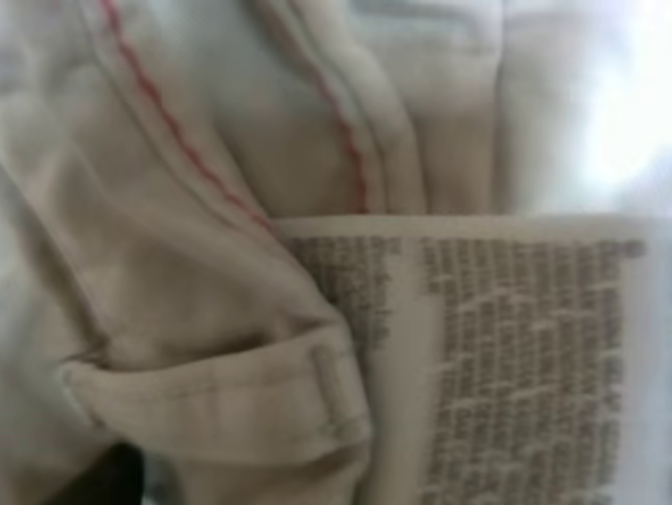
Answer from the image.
(1) In the image from the wrist camera, what shift lines the gripper up on the fabric @ (37,301) in m?
Solution: left by 0.036 m, up by 0.034 m
